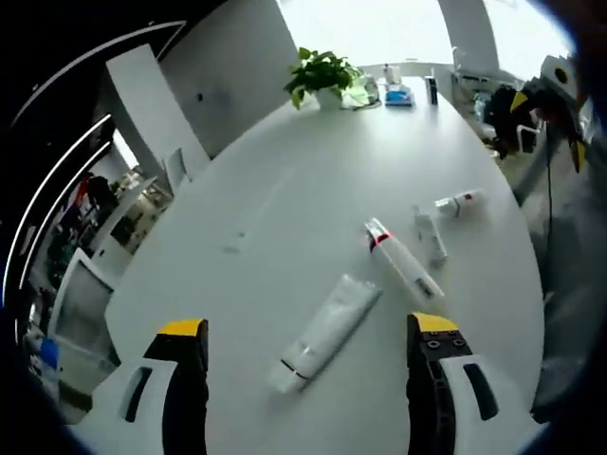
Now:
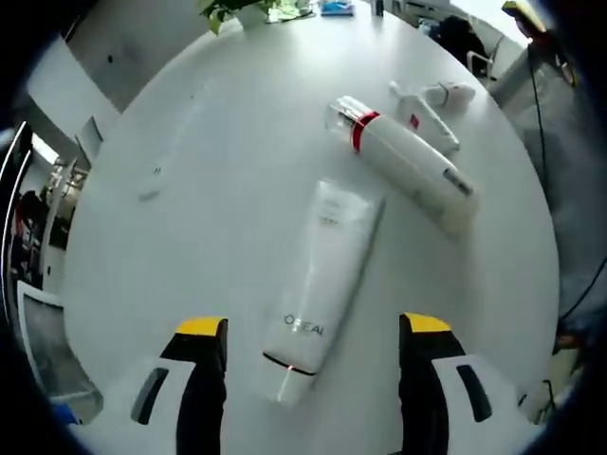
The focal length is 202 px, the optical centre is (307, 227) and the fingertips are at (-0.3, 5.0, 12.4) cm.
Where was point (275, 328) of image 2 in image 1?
[294, 348]
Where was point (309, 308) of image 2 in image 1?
[315, 343]
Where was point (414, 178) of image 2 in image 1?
[399, 281]
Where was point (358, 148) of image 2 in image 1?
[372, 256]
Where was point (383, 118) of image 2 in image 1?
[391, 238]
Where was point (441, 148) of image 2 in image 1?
[431, 259]
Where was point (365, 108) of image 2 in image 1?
[383, 228]
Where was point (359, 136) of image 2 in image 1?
[373, 249]
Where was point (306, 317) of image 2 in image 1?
[312, 346]
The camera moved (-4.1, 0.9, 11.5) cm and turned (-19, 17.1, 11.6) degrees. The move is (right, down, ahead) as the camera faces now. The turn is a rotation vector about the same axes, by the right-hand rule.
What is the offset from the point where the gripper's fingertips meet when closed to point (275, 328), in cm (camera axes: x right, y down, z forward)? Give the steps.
Same point in image 1: (294, 348)
Lens distortion: too large to triangulate
Estimated depth ≈ 13.1 cm
Right of the camera ≈ -2.3 cm
Down from the camera ≈ 7.3 cm
Offset = (right, down, depth) - fingertips = (-2.3, 7.3, 13.1) - (-0.3, 5.0, 12.4) = (-2.0, 2.3, 0.7) cm
Is that point where the fingertips would close? no
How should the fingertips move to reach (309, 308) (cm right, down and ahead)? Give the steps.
Same point in image 1: (315, 343)
Lens distortion: too large to triangulate
Estimated depth ≈ 13.4 cm
Right of the camera ≈ 0.2 cm
Down from the camera ≈ 5.7 cm
Offset = (right, down, depth) - fingertips = (0.2, 5.7, 13.4) - (-0.3, 5.0, 12.4) = (0.5, 0.7, 1.0) cm
Is that point where the fingertips would close? maybe
